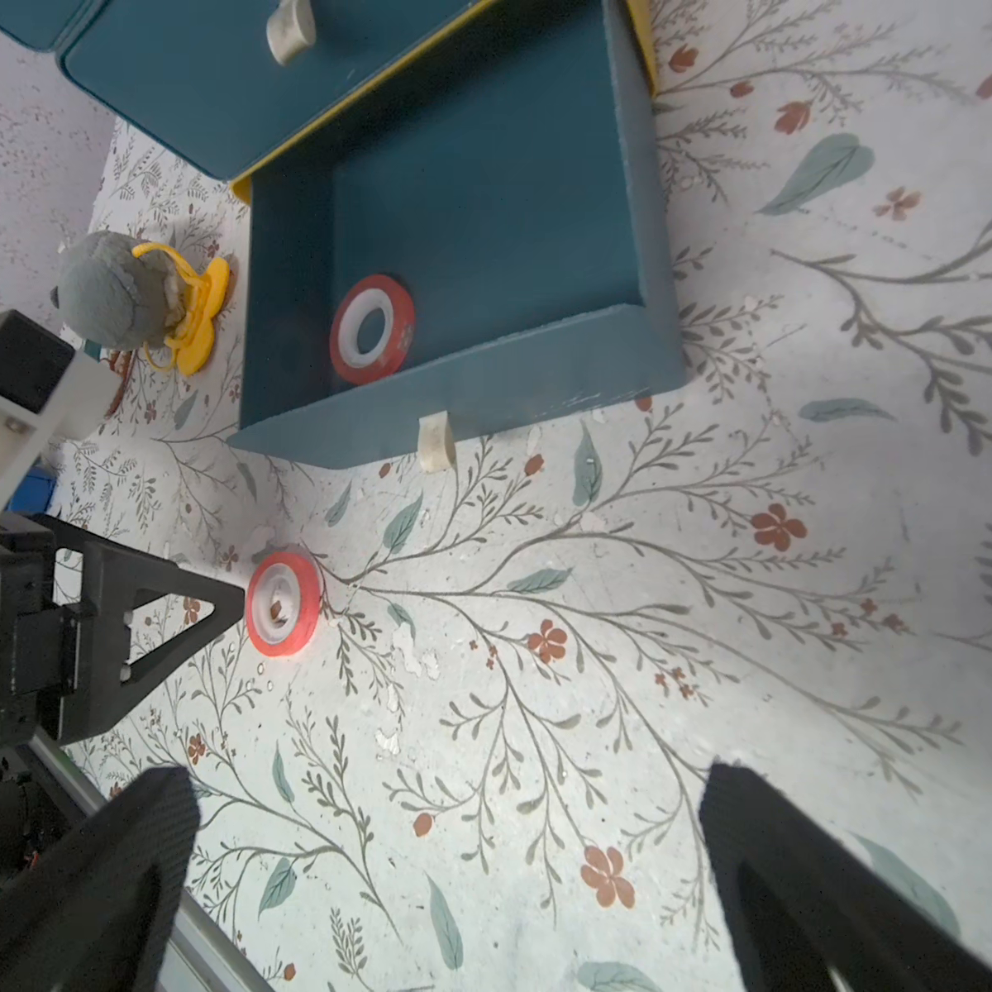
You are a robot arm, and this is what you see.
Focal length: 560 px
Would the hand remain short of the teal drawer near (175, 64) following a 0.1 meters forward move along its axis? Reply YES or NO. YES
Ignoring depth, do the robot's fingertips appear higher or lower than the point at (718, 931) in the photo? higher
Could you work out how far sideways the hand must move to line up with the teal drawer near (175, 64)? left: 0.104 meters
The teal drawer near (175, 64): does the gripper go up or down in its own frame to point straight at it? up
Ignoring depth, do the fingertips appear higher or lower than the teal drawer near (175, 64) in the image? lower
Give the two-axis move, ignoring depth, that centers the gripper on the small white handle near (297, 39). left: 0.050 meters / up: 0.128 meters
